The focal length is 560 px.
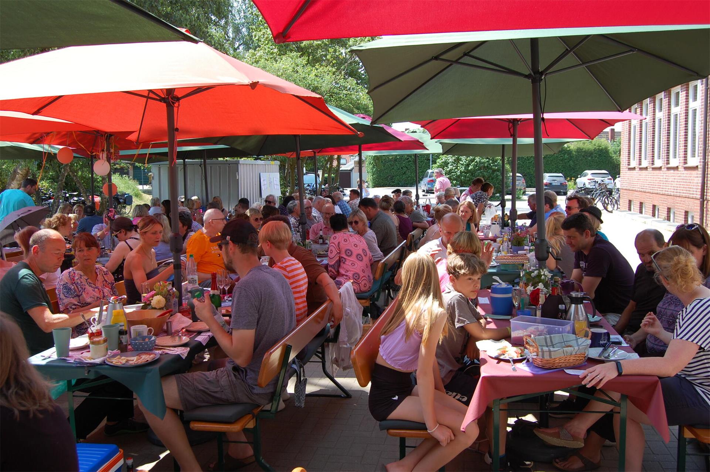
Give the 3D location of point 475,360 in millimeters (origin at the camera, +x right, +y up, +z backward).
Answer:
(853, -882, -3967)

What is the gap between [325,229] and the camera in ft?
27.7

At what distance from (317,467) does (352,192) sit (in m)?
10.0

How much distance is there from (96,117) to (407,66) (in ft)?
10.5

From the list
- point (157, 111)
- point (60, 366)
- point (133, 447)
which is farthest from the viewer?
point (157, 111)

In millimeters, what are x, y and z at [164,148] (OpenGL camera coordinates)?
(-4052, 1855, -11922)

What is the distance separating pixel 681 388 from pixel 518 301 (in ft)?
4.12

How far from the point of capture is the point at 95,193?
23.5 meters

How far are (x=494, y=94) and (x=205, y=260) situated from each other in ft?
12.2

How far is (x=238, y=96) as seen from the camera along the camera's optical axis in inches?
217

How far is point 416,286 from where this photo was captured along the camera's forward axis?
331 cm

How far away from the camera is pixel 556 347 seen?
2998 mm

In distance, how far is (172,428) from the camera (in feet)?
11.1

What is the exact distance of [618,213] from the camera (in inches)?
936

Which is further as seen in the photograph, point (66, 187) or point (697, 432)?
point (66, 187)

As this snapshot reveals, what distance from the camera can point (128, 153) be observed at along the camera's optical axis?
1357cm

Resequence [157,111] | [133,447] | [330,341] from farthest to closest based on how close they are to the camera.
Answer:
[157,111] > [330,341] > [133,447]

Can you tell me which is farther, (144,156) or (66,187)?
(66,187)

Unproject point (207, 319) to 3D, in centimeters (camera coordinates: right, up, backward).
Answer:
(-86, -49, -327)

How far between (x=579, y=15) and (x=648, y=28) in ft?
2.08

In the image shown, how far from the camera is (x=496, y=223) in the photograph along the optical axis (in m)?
8.93

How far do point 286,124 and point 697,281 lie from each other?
4085mm

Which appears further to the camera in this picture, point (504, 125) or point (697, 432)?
point (504, 125)
